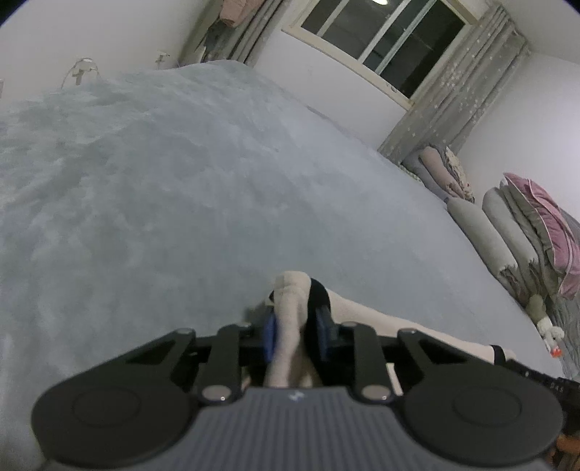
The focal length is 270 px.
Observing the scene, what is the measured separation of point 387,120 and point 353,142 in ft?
5.496

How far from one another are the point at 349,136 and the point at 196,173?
103.9 cm

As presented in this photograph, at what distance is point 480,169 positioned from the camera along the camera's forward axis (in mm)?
2099

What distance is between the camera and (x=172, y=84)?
1.306ft

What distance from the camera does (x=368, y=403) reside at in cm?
5.5

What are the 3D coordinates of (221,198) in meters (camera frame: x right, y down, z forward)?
(-0.068, -0.048, 0.238)

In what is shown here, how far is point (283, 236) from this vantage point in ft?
0.829

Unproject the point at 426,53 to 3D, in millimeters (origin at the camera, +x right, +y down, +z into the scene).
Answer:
(1339, -2026, 1970)

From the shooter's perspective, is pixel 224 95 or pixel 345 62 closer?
pixel 224 95

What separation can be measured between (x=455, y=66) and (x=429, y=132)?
77.3 cm

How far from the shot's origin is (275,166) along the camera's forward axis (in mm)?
371

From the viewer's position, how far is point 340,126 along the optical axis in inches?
49.21

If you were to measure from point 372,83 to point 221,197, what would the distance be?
100.25 inches

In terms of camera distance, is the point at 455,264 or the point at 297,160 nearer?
the point at 297,160

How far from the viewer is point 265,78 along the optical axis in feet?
3.755

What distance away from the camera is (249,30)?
1607mm

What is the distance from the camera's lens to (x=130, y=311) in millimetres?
119

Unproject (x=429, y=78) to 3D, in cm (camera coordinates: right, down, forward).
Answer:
(133.0, -170.7, 203.9)

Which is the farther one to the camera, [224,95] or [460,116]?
[460,116]

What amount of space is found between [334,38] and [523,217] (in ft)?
7.138

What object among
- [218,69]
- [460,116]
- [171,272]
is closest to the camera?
[171,272]

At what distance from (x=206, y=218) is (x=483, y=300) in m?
0.664

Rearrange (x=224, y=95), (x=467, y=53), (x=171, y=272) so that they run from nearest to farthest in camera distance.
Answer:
1. (x=171, y=272)
2. (x=224, y=95)
3. (x=467, y=53)
